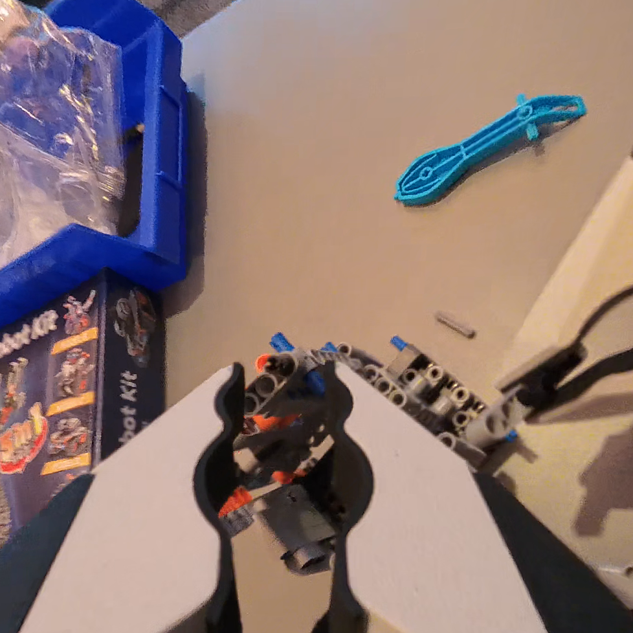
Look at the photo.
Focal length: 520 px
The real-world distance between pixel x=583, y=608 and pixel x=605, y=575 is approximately 172 mm.
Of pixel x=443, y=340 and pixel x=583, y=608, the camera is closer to pixel x=583, y=608.
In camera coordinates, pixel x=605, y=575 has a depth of 202 mm.
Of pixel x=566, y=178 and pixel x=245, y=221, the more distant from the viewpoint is pixel x=245, y=221.
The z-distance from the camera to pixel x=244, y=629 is 280 mm.
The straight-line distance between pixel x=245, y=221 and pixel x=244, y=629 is 280 mm.
